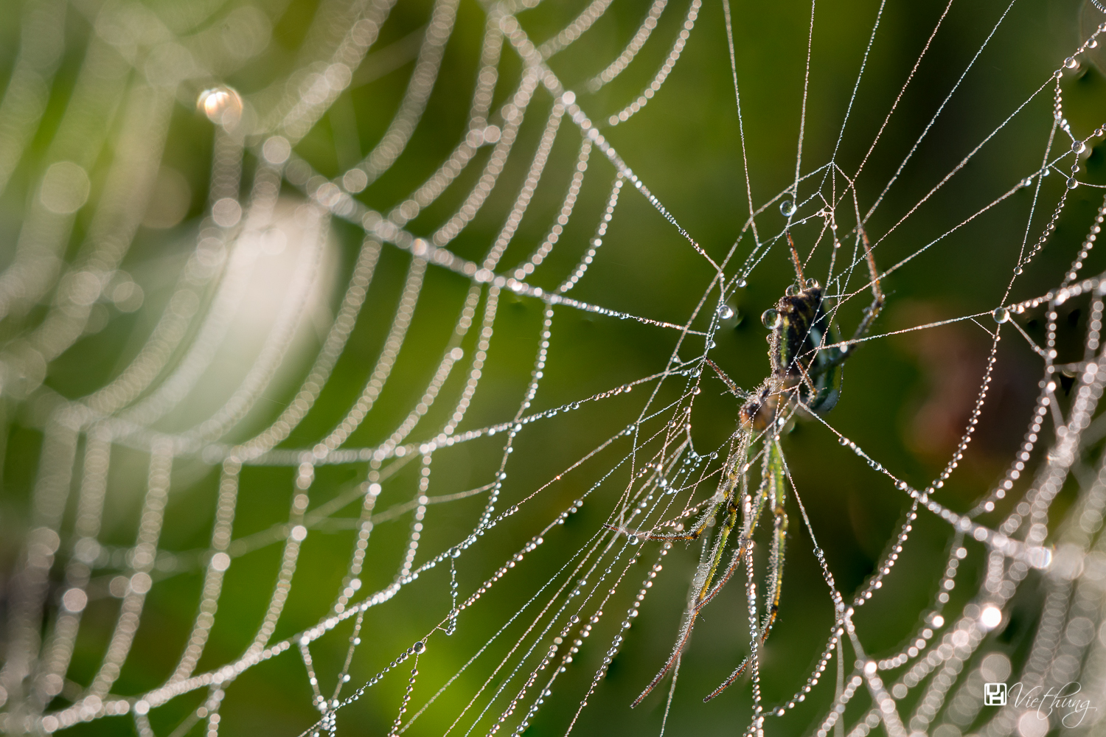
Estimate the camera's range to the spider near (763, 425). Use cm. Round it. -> 4 centimeters
